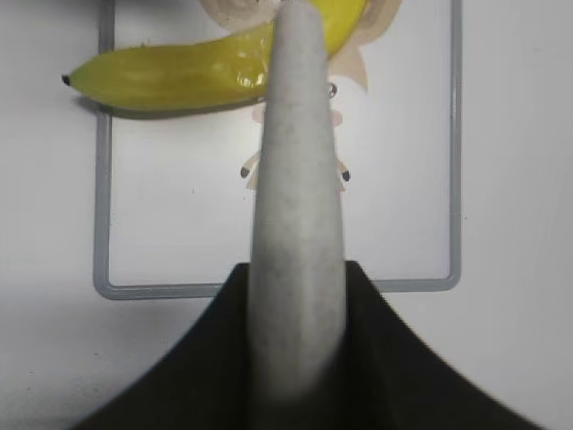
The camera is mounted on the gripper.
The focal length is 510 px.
Operator: Depth comparison between the grey handle at (299, 179) and the banana at (178, 70): which is farther?
Robot: the banana
Operator: does the spot at (190, 336) sit closer to the lens than the board at (405, 179) does
Robot: yes
Operator: Can you tell how far the spot at (6, 135) is from the camera? A rough figure will do.
Robot: around 11in
Operator: How far is the spot at (166, 114) from where the picture was taken? A rough figure will do.
Robot: around 11in
Operator: Estimate depth: the spot at (569, 121). A rough figure will do.
Robot: around 13in
Operator: In the actual world, the banana at (178, 70) is how far from the spot at (365, 369)? A rough figure will do.
Robot: around 9in
